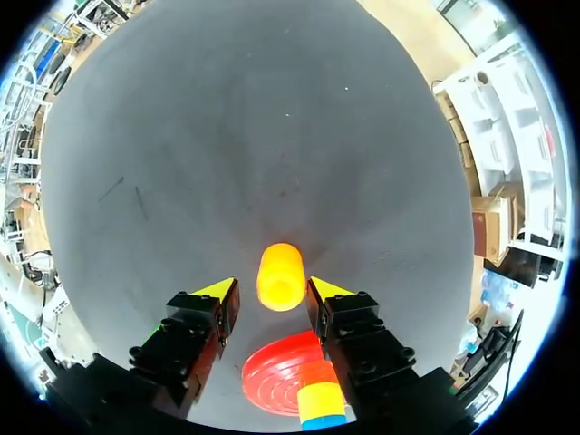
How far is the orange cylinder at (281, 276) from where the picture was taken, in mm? About 98 millimetres from the camera.
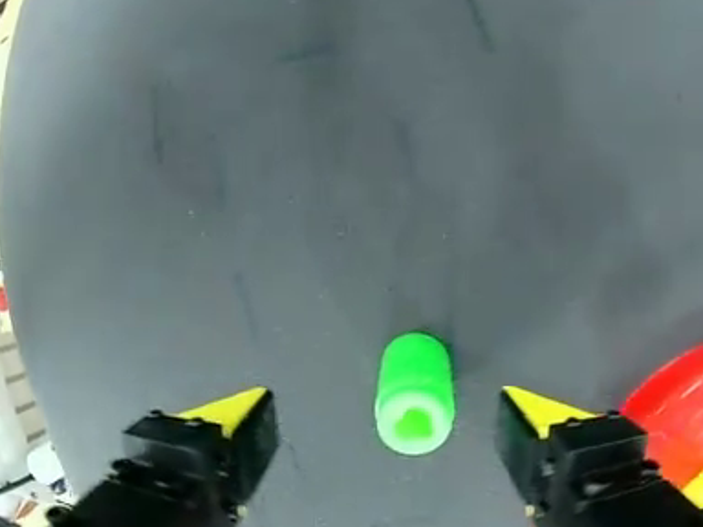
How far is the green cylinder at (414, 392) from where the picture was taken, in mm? About 103 millimetres from the camera.
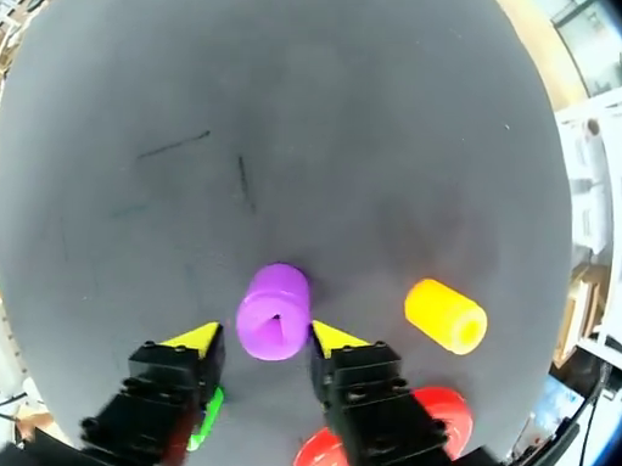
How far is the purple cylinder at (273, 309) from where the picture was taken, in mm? About 101 millimetres from the camera.
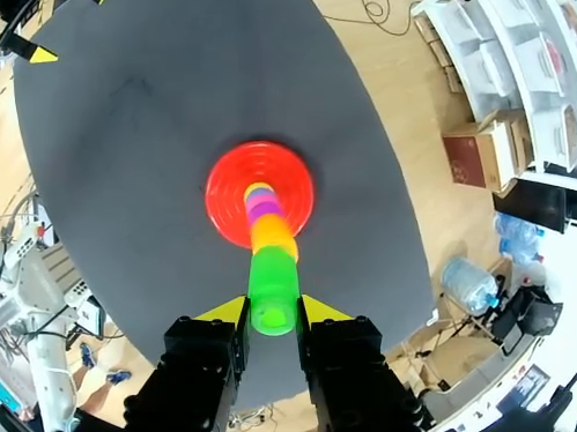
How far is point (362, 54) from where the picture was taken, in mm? About 1032 millimetres from the camera.
